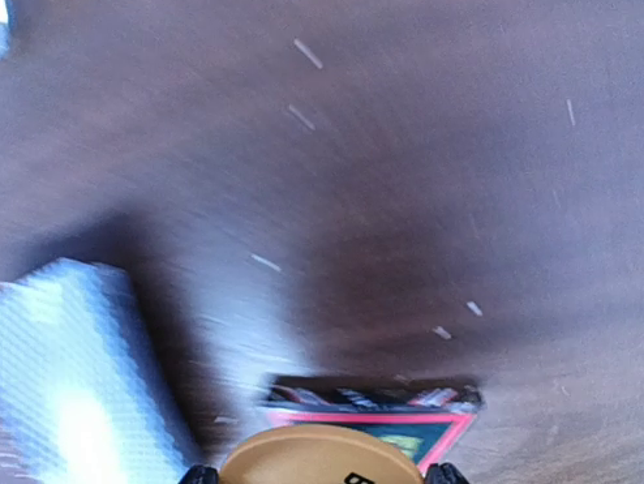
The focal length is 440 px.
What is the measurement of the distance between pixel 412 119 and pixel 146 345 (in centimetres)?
10.7

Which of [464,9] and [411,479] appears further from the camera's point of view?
[464,9]

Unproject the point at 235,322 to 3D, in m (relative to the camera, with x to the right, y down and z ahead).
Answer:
(-0.026, 0.024, 0.129)

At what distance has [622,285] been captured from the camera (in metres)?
0.11

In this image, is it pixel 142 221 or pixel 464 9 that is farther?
pixel 142 221

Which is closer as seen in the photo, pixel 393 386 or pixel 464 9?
pixel 464 9

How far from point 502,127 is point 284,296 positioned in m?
0.08

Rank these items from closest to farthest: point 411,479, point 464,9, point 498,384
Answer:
1. point 411,479
2. point 464,9
3. point 498,384

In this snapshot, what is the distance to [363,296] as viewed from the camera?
4.86 inches

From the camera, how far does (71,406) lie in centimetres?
11.1

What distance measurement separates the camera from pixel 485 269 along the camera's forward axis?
118 millimetres

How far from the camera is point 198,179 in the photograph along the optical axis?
0.12 metres

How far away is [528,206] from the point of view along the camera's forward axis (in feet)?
0.37

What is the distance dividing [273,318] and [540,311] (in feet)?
0.26

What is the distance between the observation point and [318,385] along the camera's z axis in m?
0.13

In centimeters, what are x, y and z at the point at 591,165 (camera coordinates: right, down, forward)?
(7.6, -2.2, 10.9)

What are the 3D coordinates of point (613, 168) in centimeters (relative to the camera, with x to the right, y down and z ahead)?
(8.4, -2.1, 10.8)

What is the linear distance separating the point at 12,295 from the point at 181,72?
0.271 ft

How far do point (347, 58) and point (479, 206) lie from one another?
5.3 centimetres

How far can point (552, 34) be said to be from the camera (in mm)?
102

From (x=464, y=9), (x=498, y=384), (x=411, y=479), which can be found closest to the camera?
(x=411, y=479)

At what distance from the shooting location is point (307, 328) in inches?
5.01
